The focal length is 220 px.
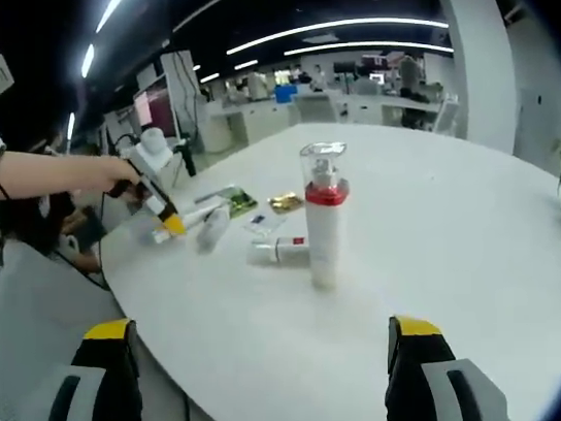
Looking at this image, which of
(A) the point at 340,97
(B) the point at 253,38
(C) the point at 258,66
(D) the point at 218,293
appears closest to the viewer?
(D) the point at 218,293

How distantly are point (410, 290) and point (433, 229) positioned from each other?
14.2 cm

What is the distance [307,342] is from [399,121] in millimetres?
2749

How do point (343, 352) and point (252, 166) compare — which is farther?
point (252, 166)

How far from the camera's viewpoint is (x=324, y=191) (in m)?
0.19

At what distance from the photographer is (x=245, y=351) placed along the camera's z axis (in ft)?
0.65

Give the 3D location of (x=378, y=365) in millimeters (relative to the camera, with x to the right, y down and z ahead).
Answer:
(101, 149, 158)

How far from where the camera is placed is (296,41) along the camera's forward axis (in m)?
4.10

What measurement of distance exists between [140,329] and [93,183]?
25.5 cm

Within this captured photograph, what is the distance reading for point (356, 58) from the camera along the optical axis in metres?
3.73

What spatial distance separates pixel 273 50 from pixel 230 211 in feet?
17.98

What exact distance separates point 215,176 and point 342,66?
491.9 centimetres

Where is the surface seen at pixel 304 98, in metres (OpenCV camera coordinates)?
(0.248, -1.078, 1.902)

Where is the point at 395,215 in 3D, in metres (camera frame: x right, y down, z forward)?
(0.208, 0.005, 0.356)

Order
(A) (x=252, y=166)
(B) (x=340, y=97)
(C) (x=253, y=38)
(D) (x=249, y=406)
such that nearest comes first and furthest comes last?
(D) (x=249, y=406) < (A) (x=252, y=166) < (B) (x=340, y=97) < (C) (x=253, y=38)

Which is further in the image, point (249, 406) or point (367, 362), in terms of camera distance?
point (367, 362)

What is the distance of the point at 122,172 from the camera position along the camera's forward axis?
301 millimetres

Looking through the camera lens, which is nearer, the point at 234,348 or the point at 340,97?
the point at 234,348

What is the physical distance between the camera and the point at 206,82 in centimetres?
438.4

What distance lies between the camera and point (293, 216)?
0.40 meters

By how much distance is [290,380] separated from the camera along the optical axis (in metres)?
0.16

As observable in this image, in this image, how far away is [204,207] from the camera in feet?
1.47

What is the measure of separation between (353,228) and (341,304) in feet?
0.48
